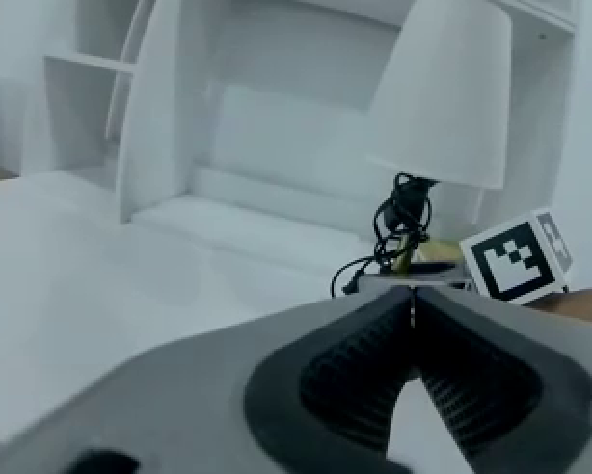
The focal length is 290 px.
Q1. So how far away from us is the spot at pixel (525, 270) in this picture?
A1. 170 mm

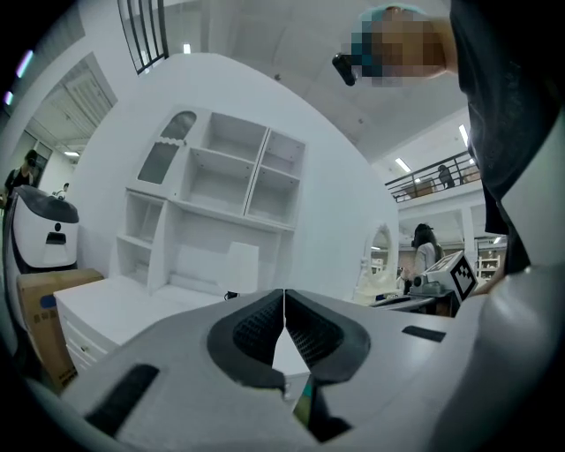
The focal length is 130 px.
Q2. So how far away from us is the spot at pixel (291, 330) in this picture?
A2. 93 mm

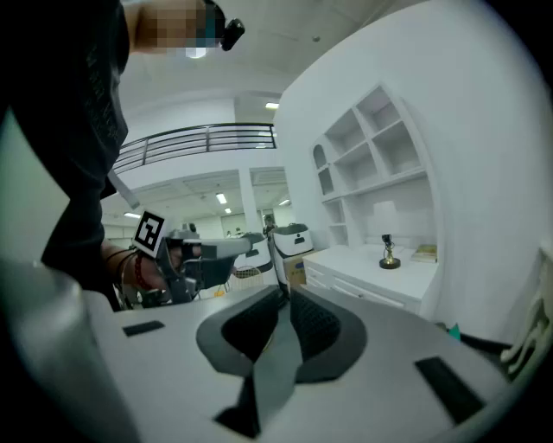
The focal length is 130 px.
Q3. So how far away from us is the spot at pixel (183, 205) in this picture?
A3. 3868 mm

